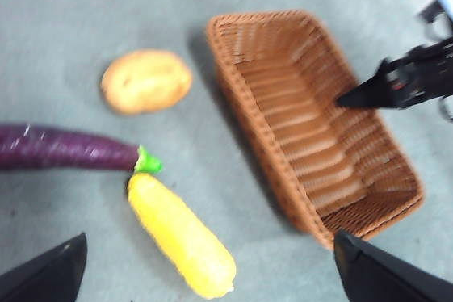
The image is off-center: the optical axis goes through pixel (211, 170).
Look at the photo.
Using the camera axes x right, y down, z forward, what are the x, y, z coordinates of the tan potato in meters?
(-0.064, -0.089, 0.363)

